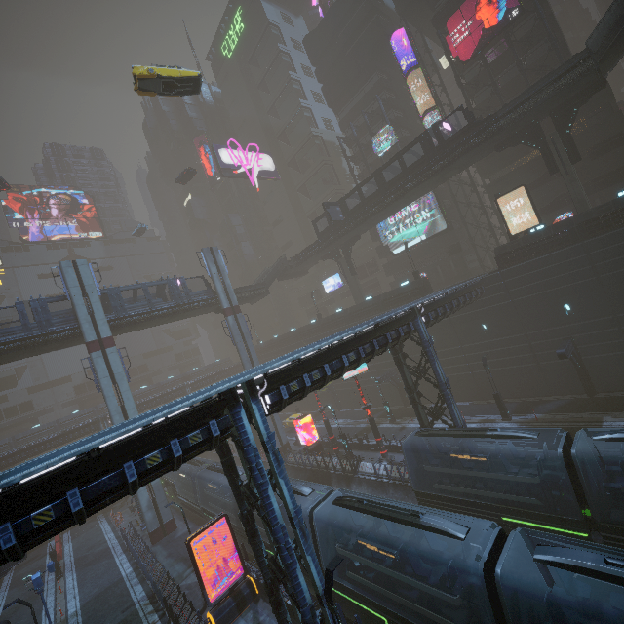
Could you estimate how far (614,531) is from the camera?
11734 mm

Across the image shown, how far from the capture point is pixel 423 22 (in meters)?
41.9

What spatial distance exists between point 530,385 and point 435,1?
44728 mm

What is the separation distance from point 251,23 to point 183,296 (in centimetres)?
6309

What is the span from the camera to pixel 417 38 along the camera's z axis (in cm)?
4891

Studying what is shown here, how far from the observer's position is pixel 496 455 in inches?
629

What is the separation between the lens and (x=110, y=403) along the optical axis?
1124 inches

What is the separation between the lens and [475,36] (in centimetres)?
3288

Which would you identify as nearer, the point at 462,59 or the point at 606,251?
the point at 606,251

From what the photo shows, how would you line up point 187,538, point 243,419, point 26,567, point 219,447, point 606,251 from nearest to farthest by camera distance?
point 243,419 → point 219,447 → point 187,538 → point 606,251 → point 26,567

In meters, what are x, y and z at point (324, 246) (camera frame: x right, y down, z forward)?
(1.72, -9.30, 44.09)

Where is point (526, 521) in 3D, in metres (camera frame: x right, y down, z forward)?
(9.60, 9.34, 13.93)

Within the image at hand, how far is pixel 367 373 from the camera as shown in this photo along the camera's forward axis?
1673 inches

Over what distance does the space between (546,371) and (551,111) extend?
22.1 meters

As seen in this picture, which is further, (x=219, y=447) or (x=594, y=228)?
(x=594, y=228)

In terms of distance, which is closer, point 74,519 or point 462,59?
point 74,519

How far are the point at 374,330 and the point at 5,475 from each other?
1547cm

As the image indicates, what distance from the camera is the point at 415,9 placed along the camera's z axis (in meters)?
39.4

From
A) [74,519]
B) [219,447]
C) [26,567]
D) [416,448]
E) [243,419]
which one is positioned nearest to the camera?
[74,519]

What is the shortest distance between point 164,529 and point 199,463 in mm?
6596

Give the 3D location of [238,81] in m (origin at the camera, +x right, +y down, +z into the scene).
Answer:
(-16.60, -52.01, 70.38)

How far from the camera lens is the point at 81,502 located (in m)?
8.28

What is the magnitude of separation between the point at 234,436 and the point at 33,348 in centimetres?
2711
